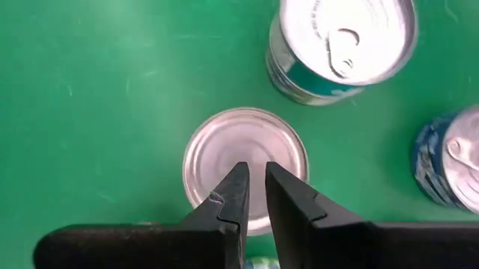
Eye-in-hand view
Which way does the silver-topped can located at 444,164 need to move, left or right, to be horizontally centred in the photo? Answer: left
Express, in the camera's frame, the shift needed to bring the silver-topped can located at 444,164 to the location of the silver can located at 343,40: left/right, up/down, forward/back. [mm] No need to be exact. Answer: left by 87; up by 79; back by 29
